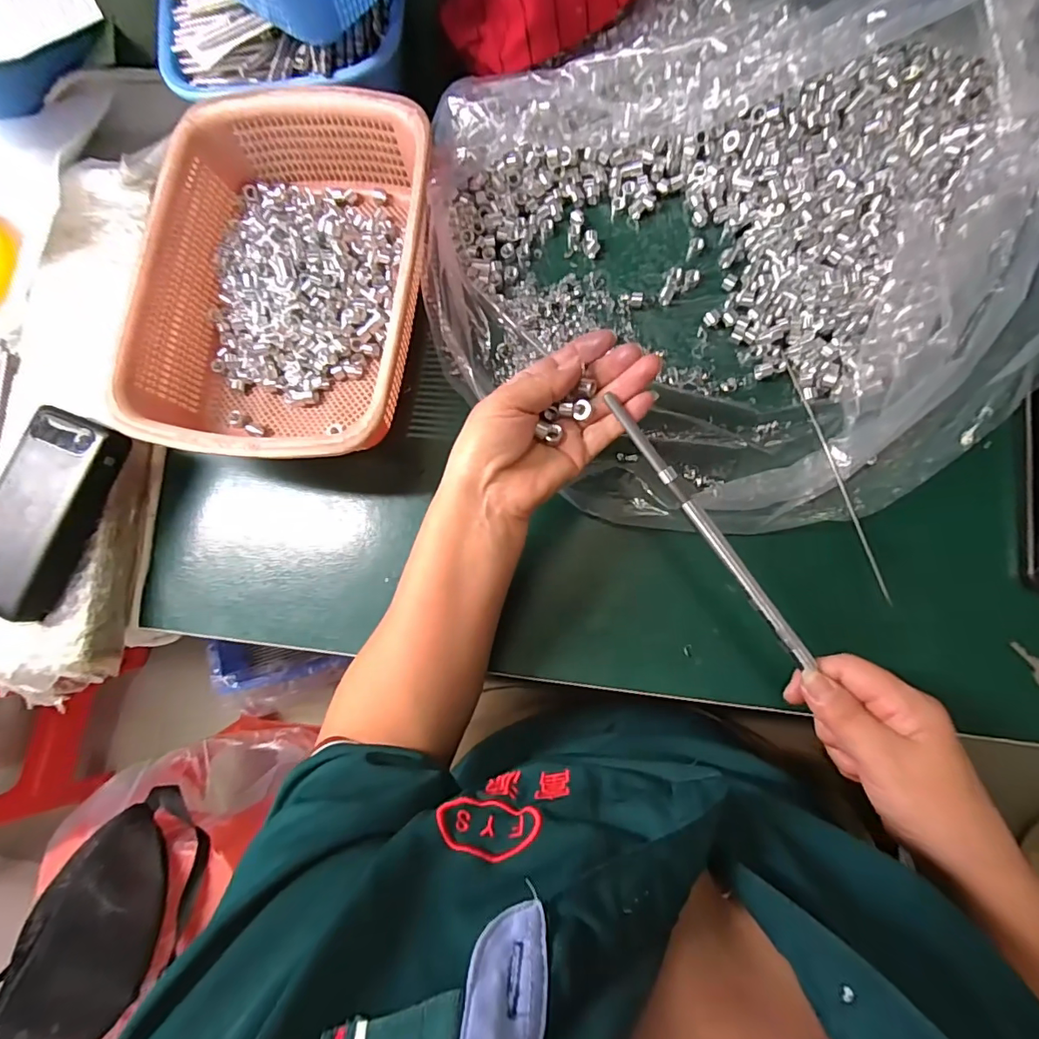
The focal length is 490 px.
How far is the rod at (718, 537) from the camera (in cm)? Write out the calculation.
Opposite edges: (605, 395), (813, 672)
Actual span ≈ 22.1 cm
Span in the image = √((813 − 605)² + (672 − 395)²) = 346 px
Distance from the camera = focal length × actual span ÷ span in the image = 490 × 22.1 ÷ 346 = 31.3 cm
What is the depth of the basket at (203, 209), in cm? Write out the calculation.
Opposite edges: (269, 90), (269, 458)
Actual span ≈ 29.4 cm
Span in the image = 458 − 90 = 368 px
Distance from the camera = focal length × actual span ÷ span in the image = 490 × 29.4 ÷ 368 = 39.1 cm
